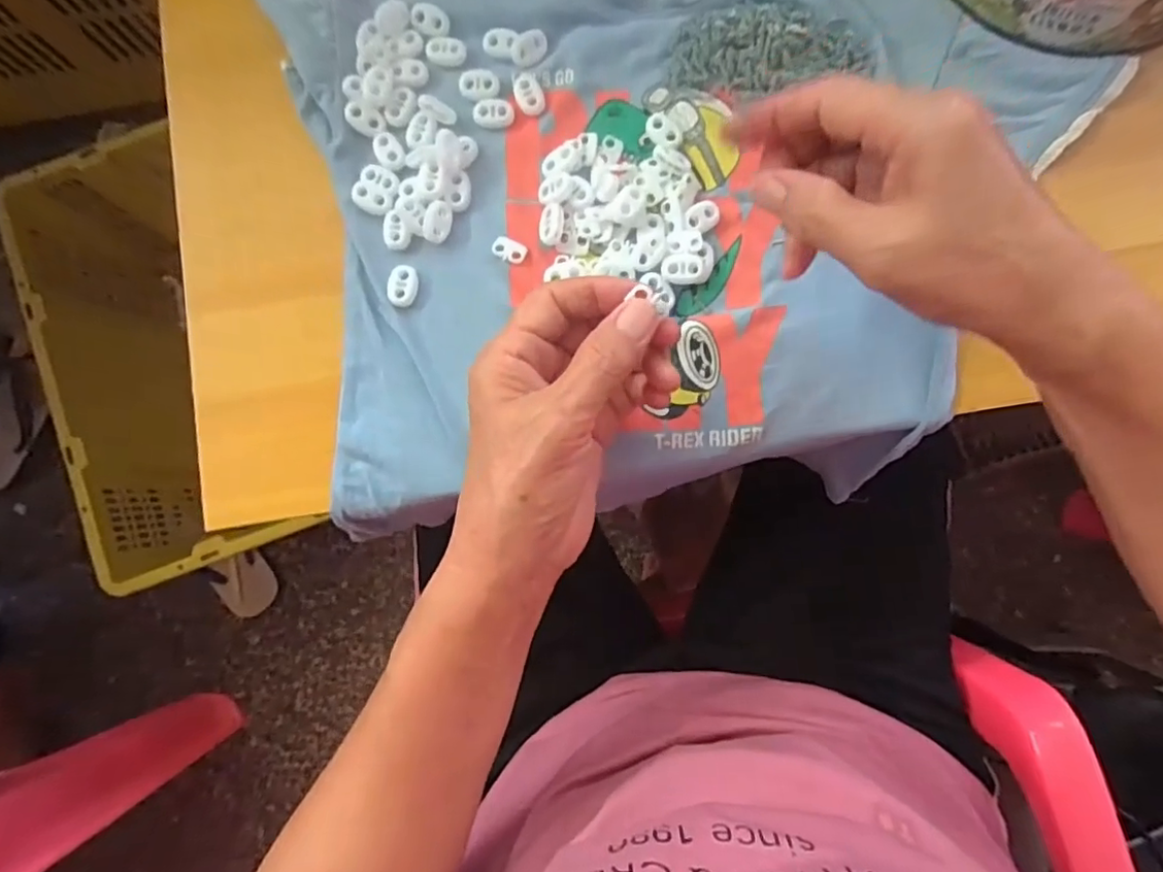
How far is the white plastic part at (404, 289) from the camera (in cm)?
32.6
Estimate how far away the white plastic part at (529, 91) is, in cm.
33.5
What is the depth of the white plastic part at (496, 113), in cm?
33.4
